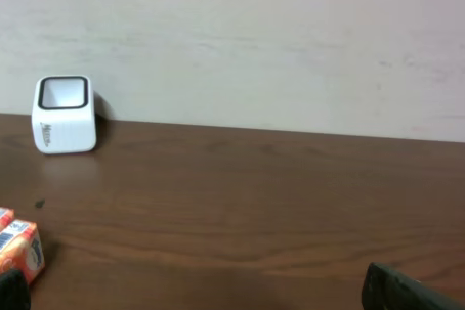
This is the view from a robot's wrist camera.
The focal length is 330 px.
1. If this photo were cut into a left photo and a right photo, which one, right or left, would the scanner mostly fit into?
Left.
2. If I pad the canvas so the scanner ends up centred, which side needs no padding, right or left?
Right.
